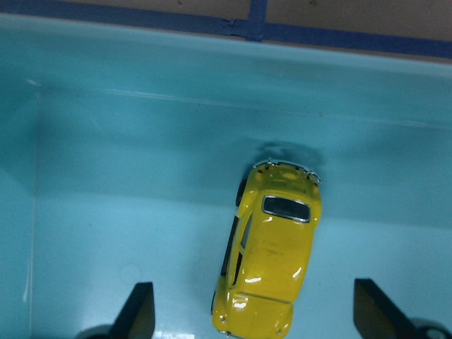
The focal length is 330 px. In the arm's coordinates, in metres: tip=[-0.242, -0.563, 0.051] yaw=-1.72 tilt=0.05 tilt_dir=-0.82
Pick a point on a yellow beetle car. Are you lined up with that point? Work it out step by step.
Yellow beetle car: pixel (278, 201)
Where the gripper would land: (248, 276)
Gap right in the image ≈ 0.016 m
Gap up in the image ≈ 0.039 m
Image right, in the arm's axes = (cos(yaw), sin(yaw)) = (cos(-1.72), sin(-1.72)) = (-0.149, -0.989)
Image up, in the arm's axes = (-sin(yaw), cos(yaw)) = (0.989, -0.149)
Move = gap right · image right + gap up · image up = 0.016 · (-0.149, -0.989) + 0.039 · (0.989, -0.149) = (0.036, -0.022) m
Goal = tip + move = (-0.242, -0.563) + (0.036, -0.022) = (-0.206, -0.585) m
Length of the move = √(0.036² + (-0.022)²) = 0.042 m
Lined up (within 0.02 m)? 0.042 ≥ 0.02, so no
